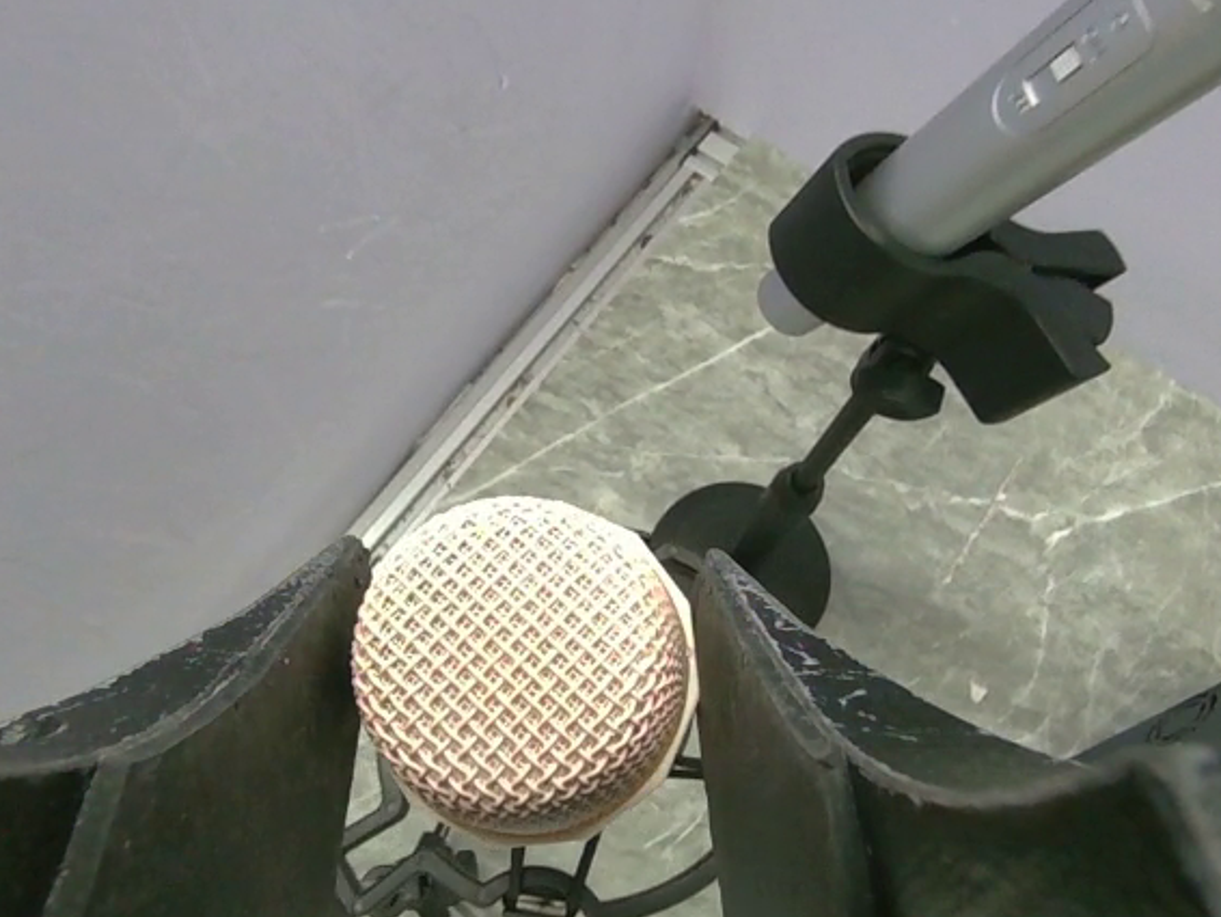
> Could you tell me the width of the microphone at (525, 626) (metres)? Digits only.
0.042
